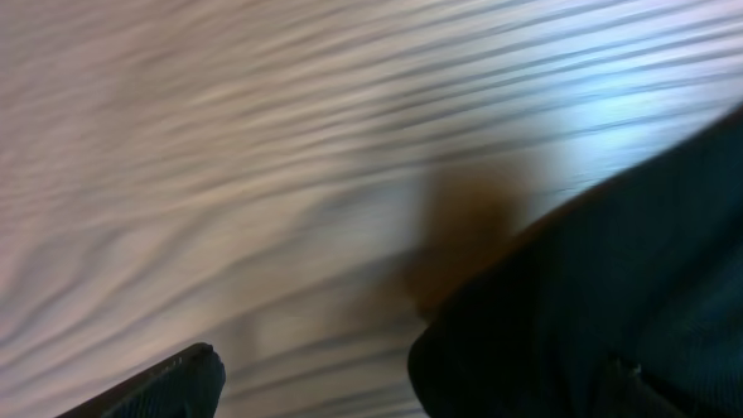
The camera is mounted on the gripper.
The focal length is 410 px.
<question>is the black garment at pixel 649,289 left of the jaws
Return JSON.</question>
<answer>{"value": false}</answer>
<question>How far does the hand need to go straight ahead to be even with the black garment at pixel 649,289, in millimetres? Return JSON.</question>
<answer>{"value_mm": 7}</answer>
